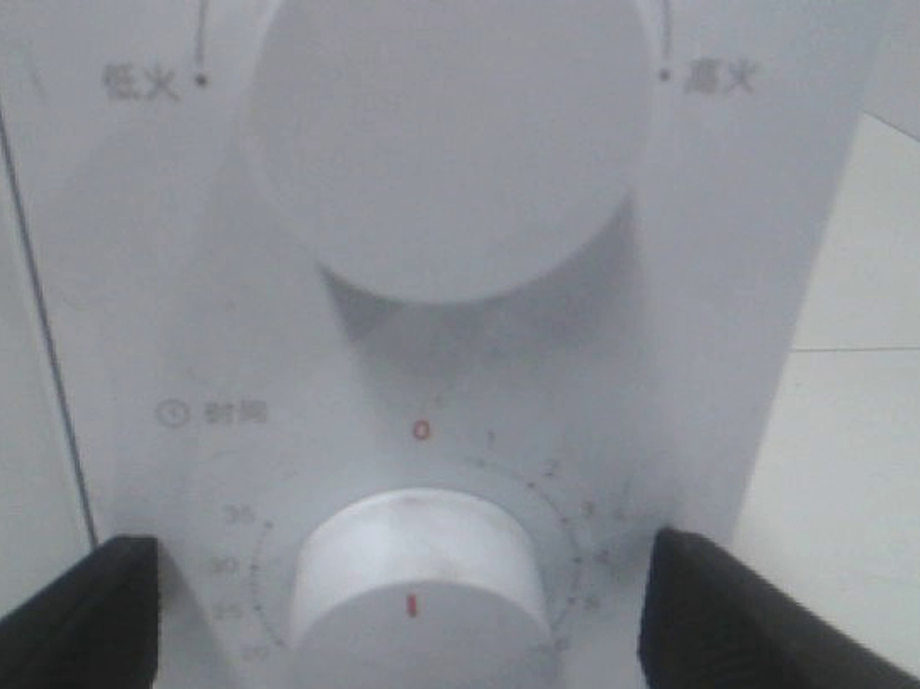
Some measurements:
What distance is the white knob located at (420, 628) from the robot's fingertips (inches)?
0.4 in
